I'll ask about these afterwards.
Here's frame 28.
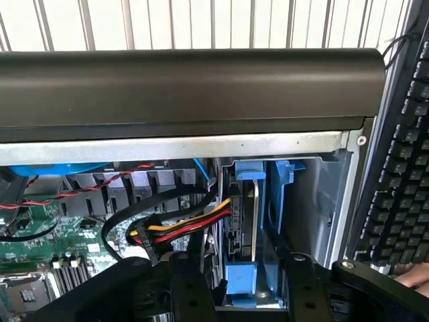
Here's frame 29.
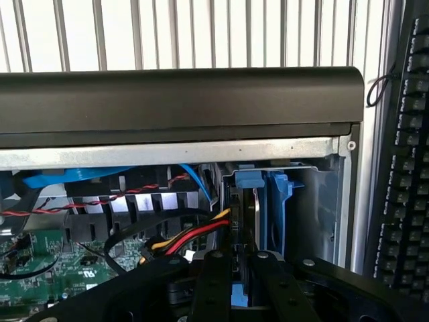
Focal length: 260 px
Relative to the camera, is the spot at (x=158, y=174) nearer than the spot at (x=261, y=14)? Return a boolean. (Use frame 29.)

true

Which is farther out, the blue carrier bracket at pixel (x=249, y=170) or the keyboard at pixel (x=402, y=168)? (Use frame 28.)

the keyboard

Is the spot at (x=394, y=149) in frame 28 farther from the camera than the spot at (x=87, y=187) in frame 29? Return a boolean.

true

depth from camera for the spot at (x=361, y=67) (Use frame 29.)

12.3 inches

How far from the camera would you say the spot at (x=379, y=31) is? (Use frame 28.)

11.0 inches

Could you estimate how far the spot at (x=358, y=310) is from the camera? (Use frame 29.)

3.4 inches

